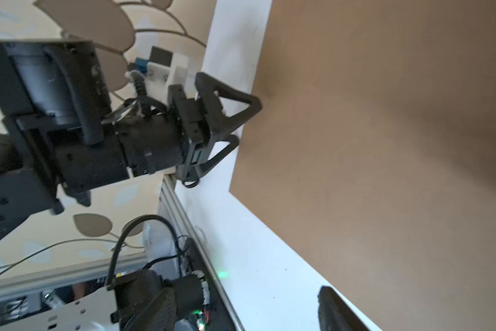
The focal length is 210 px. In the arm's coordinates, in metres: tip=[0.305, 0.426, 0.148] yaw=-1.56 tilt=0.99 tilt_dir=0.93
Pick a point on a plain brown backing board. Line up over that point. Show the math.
Plain brown backing board: pixel (396, 124)
Spot straight below the gripper: (367, 247)
Gap right in the picture ≈ 0.025 m
Gap up in the picture ≈ 0.094 m
Picture right, in the arm's axes = (cos(yaw), sin(yaw)) = (cos(-1.56), sin(-1.56)) = (0.011, -1.000)
Picture up, in the arm's axes = (-sin(yaw), cos(yaw)) = (1.000, 0.011)
Move = gap right * picture right + gap up * picture up = 0.025 * (0.011, -1.000) + 0.094 * (1.000, 0.011) = (0.094, -0.024) m
Goal = tip + move = (0.305, 0.426) + (0.094, -0.024) = (0.399, 0.402) m
Length of the move = sqrt(0.094^2 + (-0.024)^2) = 0.097 m
Lined up already (within 0.02 m)? 0.097 >= 0.02, so no
